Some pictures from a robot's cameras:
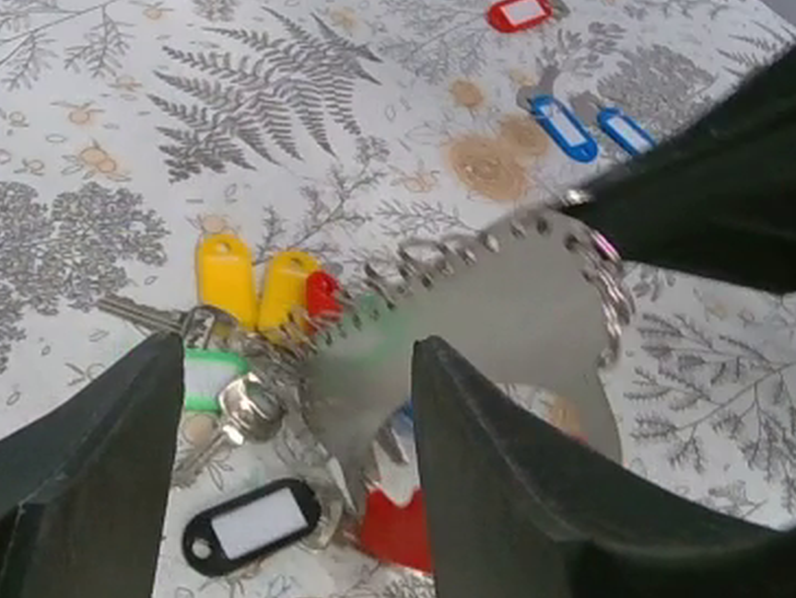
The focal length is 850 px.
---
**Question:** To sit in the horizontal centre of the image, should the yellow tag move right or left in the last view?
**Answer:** right

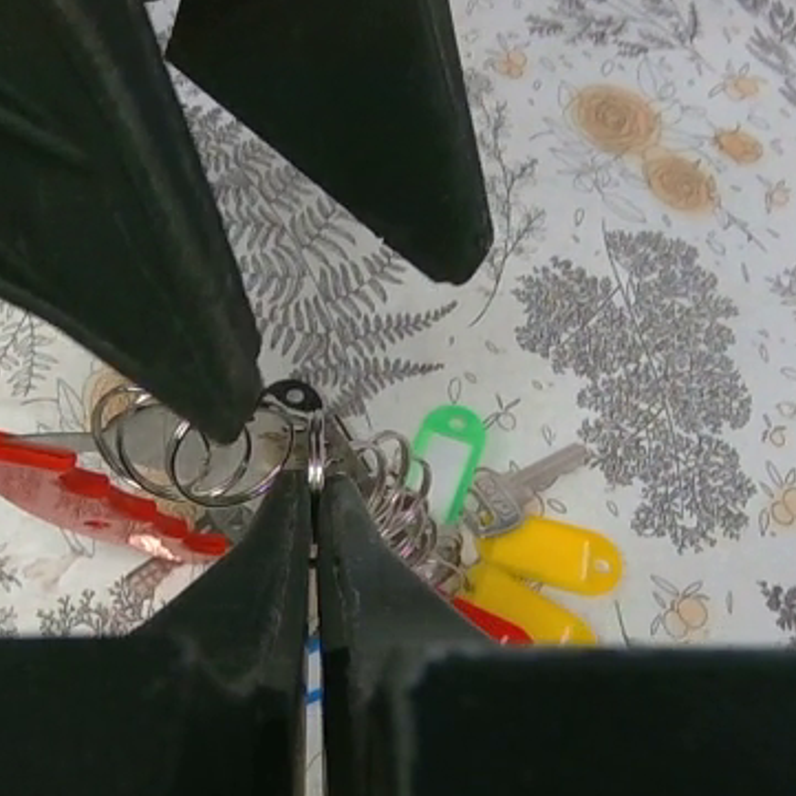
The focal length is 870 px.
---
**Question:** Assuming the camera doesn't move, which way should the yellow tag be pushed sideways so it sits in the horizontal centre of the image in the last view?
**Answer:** left

